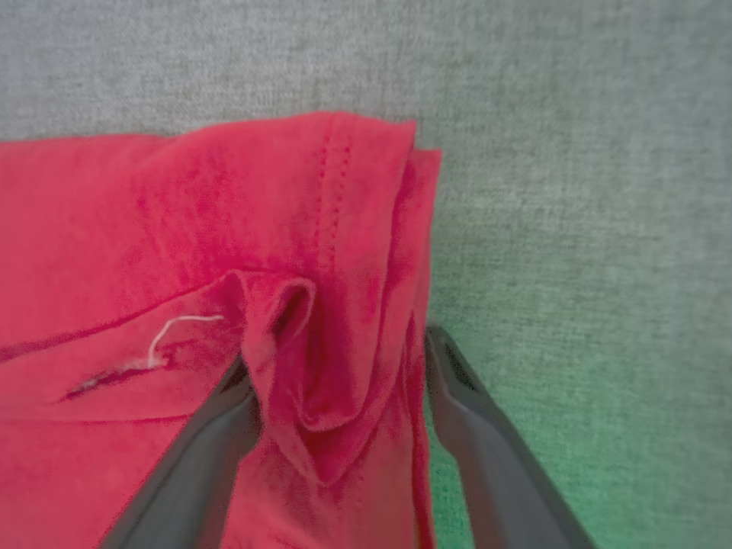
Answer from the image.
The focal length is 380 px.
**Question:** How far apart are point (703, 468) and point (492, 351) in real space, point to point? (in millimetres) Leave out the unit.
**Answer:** 51

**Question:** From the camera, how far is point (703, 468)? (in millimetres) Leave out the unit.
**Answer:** 85

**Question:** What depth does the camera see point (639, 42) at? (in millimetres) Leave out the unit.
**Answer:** 84

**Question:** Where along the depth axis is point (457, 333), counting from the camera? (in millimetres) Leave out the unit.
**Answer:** 91

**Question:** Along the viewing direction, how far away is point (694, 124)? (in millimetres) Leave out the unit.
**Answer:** 83

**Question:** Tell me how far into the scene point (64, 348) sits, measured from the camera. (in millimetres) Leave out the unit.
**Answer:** 105

